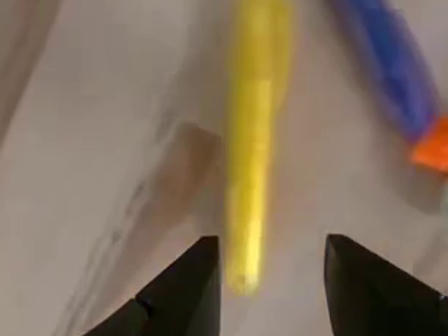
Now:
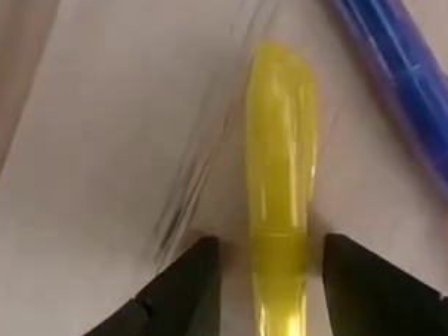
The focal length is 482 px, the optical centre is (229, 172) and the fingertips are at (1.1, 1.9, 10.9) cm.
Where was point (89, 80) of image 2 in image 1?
out of view
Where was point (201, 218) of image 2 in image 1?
[191, 113]
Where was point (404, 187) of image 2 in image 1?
[356, 102]
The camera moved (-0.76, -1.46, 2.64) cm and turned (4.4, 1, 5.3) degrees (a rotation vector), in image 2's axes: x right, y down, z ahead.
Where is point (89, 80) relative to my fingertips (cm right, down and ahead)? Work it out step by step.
Match in image 1: out of view, so can't triangulate
Depth: about 10.1 cm
Right of the camera = (x - centre x) * depth / focal length = (89 - 229) * 10.1 / 482 = -2.9 cm
Down from the camera = (y - centre y) * depth / focal length = (80 - 172) * 10.1 / 482 = -1.9 cm
Offset = (right, down, depth) - fingertips = (-2.9, -1.9, 10.1) - (1.1, 1.9, 10.9) = (-4.0, -3.8, -0.8) cm
If I closed now, would that point be between the fingertips? no
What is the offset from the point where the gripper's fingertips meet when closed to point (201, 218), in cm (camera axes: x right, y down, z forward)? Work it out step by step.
Match in image 1: (191, 113)
Lens distortion: small
Corrected for the turn = (191, 113) rotated by (-4.4, -1, -5.3) degrees = (179, 154)
Disparity in y = 154 - 218 = -64 px
Pixels from centre = 154 - 172 = -18 px
Depth = (focal length * move down - pixels from centre * move ahead) / disparity = (482 * (-1.46) - (-18) * 2.64) / (-64) = (-703.72 - (-47.52)) / (-64) = -656.2 / (-64) = 10.3 cm
Right of the camera = (x - centre x) * depth / focal length = (201 - 229) * 10.3 / 482 = -0.6 cm
Down from the camera = (y - centre y) * depth / focal length = (218 - 172) * 10.3 / 482 = 1.0 cm
Offset = (right, down, depth) - fingertips = (-0.6, 1.0, 10.3) - (1.1, 1.9, 10.9) = (-1.7, -0.9, -0.6) cm
If I closed now, would that point be between the fingertips? maybe
